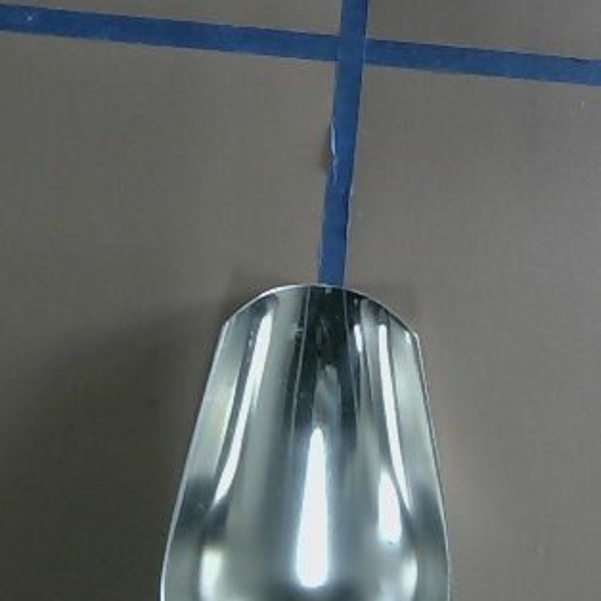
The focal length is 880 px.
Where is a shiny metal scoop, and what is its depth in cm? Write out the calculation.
Location: (305, 496)
Edge pixels: (182, 476), (439, 476)
Span in the image = 439 − 182 = 257 px
True span ≈ 9.0 cm
Distance = focal length × true span / span in the image = 880 × 9.0 / 257 = 30.8 cm
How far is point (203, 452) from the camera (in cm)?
30.8
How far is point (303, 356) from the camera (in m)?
0.316
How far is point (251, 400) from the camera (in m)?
0.311
